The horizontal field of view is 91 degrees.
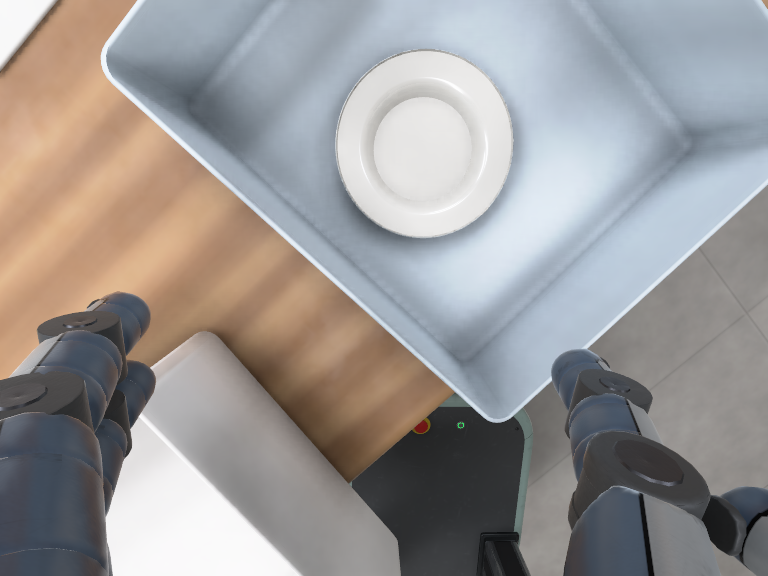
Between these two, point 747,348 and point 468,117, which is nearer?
point 468,117

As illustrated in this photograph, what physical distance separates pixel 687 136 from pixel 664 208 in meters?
0.071

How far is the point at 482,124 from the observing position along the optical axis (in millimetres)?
253

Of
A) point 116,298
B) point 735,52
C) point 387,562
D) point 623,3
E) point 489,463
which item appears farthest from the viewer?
point 489,463

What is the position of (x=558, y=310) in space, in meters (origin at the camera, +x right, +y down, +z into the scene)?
(0.119, 0.015, 0.256)

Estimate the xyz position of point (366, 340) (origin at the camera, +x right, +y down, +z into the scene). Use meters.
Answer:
(-0.014, 0.042, 0.301)

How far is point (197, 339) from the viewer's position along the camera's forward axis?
0.271 m

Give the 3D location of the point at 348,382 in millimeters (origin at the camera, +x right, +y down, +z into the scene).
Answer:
(-29, 78, 309)

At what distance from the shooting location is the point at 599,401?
9.8 cm

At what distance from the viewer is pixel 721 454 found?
1273 millimetres

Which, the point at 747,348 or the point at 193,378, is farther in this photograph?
the point at 747,348

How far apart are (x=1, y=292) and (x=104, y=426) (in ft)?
0.948

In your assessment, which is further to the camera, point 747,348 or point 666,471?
point 747,348

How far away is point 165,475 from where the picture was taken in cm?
31.7

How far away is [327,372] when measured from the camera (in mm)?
306

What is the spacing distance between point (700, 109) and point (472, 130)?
0.483ft

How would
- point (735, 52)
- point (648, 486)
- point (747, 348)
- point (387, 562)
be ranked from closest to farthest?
point (648, 486), point (735, 52), point (387, 562), point (747, 348)

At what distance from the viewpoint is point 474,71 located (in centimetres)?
24.4

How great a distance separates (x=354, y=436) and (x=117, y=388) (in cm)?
23.9

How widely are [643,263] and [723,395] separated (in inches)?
56.14

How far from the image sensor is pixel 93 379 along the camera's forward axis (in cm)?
7.6

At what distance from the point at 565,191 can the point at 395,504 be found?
3.030ft

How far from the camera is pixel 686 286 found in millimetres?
1136
